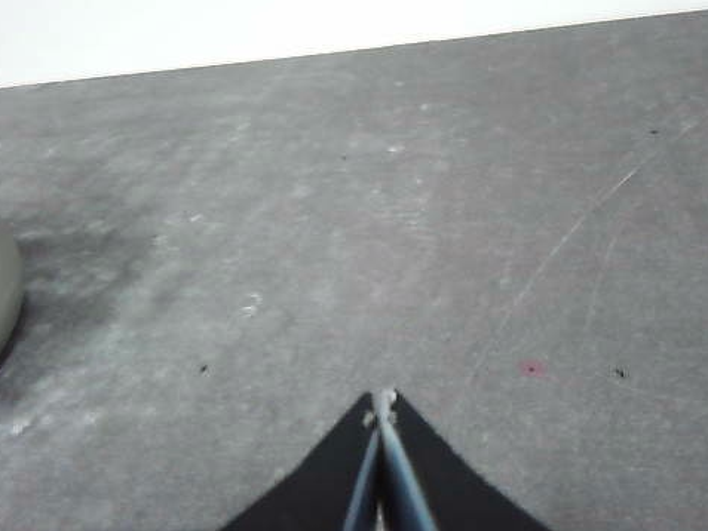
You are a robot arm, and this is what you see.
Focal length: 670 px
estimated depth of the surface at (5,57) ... 33.3 inches
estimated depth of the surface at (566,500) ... 9.3 inches
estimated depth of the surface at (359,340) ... 13.0 inches
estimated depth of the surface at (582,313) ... 12.5 inches
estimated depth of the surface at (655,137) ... 18.0 inches
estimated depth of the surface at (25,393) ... 13.5 inches
